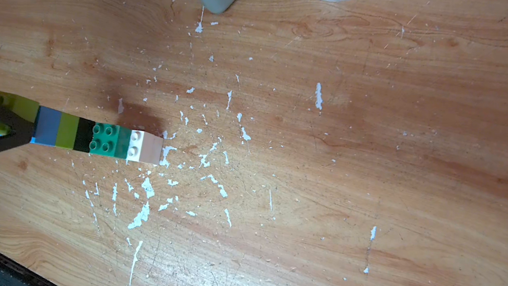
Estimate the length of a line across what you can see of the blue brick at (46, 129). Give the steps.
True size ≈ 3.1 cm
Endpoints: (43, 144), (51, 108)
Apparent size = √((51 − 43)² + (144 − 108)²) = 37 px
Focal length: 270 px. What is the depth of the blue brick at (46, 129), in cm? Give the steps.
Distance from the camera = focal length × true size / apparent size = 270 × 3.1 / 37 = 22.6 cm
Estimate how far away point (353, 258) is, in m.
0.264
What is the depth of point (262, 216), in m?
0.292
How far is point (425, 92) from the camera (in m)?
0.268
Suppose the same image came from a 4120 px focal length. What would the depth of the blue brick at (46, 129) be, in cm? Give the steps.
Distance from the camera = focal length × true size / apparent size = 4120 × 3.1 / 37 = 345.2 cm
